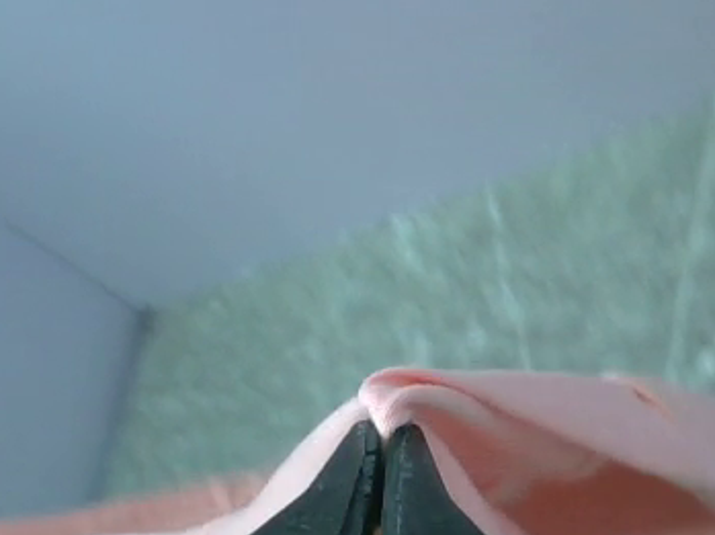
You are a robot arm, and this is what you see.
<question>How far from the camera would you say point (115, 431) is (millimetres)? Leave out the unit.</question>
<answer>1091</answer>
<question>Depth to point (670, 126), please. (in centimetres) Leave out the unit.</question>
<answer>73.8</answer>
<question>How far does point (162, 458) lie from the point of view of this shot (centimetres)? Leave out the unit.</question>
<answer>95.4</answer>
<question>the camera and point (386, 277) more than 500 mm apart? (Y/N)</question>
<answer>Y.</answer>
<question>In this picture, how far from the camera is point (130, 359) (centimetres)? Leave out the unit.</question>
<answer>115.1</answer>
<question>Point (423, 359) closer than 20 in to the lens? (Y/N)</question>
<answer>N.</answer>
